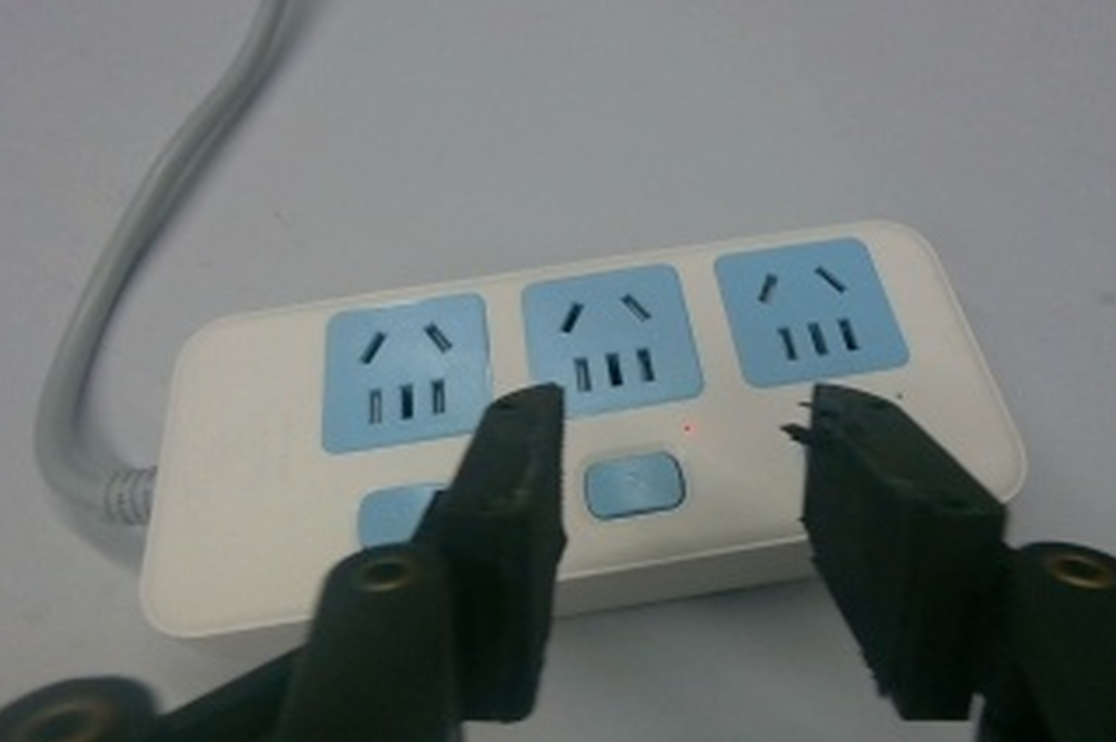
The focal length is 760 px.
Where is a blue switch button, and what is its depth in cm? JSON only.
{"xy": [631, 488], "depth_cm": 14.1}
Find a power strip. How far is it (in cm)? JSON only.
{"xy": [264, 509], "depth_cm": 14.3}
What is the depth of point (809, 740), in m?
0.146
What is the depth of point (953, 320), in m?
0.155
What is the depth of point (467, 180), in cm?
22.3
